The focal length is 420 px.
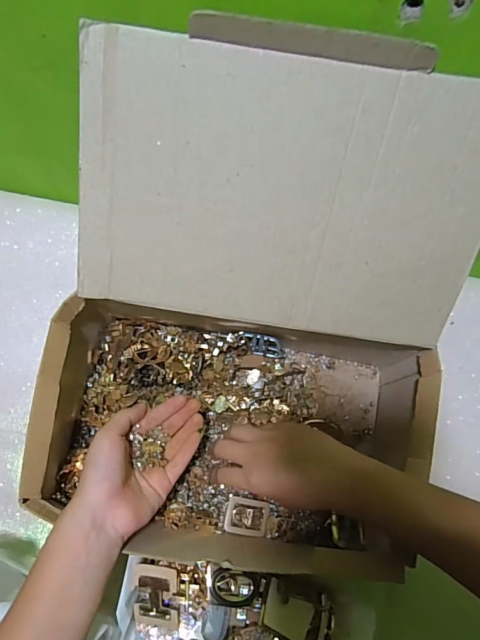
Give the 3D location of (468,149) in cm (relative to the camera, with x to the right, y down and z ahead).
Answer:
(16.0, -11.6, 33.7)

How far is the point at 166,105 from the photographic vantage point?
13.07 inches

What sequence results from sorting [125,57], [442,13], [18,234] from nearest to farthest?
[442,13]
[125,57]
[18,234]

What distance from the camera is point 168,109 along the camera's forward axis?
0.333 m

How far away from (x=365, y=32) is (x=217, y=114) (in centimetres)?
10.4

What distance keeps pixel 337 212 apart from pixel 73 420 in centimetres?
31.2

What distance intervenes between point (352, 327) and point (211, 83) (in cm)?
21.4

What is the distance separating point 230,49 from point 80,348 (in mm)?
275

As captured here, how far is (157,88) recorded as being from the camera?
0.329 m

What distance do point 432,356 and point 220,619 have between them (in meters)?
0.292

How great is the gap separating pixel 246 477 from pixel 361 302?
177mm

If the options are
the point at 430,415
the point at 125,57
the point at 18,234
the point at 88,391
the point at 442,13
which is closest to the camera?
the point at 442,13

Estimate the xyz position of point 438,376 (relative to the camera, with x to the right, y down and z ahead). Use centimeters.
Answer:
(17.1, 5.2, 37.6)

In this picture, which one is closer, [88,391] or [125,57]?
[125,57]

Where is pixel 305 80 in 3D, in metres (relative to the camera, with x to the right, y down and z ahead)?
(0.044, -0.160, 0.327)

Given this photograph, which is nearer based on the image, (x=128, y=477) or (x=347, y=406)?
(x=128, y=477)

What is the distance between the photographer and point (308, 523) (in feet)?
1.337

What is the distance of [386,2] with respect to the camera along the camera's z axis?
0.961 ft

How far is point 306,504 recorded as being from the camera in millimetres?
327

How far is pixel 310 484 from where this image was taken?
330 millimetres

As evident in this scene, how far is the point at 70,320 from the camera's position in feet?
1.231

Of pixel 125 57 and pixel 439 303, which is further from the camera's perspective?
pixel 439 303

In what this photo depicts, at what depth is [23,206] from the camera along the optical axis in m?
0.522
